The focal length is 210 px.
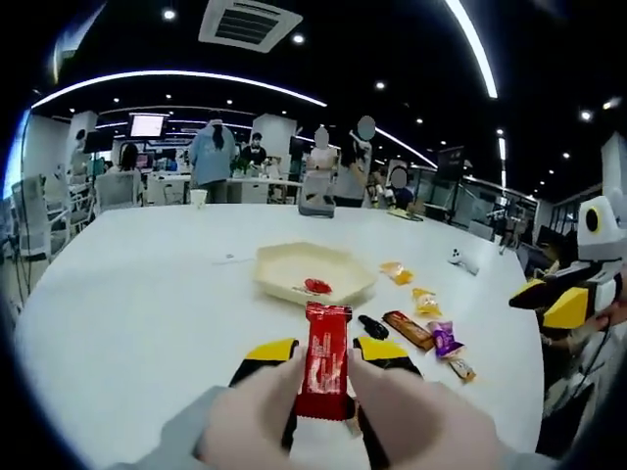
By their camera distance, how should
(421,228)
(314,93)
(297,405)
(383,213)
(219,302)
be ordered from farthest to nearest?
(314,93)
(383,213)
(421,228)
(219,302)
(297,405)

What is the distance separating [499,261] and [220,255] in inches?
44.88

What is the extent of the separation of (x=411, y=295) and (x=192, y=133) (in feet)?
20.849

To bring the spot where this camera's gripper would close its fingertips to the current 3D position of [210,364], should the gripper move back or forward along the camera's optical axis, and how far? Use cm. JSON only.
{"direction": "forward", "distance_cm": 3.5}

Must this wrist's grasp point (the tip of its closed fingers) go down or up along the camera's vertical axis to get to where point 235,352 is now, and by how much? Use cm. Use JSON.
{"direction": "down", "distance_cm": 6.7}

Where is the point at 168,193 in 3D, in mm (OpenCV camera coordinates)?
(-1782, -568, 1897)

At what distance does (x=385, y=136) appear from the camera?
15.681ft

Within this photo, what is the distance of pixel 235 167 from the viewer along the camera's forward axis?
9.076ft

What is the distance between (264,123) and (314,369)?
19.480 ft

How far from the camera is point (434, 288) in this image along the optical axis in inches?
15.93

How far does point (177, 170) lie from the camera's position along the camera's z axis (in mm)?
4389

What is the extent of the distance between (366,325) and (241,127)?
6325 mm

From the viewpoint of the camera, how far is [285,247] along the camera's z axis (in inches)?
16.68

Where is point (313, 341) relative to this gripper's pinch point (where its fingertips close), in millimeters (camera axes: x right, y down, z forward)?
(-3, 16, 4)

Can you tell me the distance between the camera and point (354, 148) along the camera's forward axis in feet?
5.511

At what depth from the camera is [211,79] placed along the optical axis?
2.851m

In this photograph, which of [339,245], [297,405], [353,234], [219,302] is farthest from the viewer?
[353,234]

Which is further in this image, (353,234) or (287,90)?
(287,90)

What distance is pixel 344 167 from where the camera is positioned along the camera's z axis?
174.2cm

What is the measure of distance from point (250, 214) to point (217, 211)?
13.2cm

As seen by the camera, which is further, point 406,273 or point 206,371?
point 406,273

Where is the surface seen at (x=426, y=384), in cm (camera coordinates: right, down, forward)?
(3.5, 4.8, 5.1)

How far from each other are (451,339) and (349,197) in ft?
5.318

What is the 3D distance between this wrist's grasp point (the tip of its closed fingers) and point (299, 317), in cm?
15.2

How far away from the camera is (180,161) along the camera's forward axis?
4418 mm

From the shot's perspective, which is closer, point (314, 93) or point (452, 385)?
point (452, 385)

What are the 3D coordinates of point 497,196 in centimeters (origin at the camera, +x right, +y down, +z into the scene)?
(484.6, -125.7, 407.5)
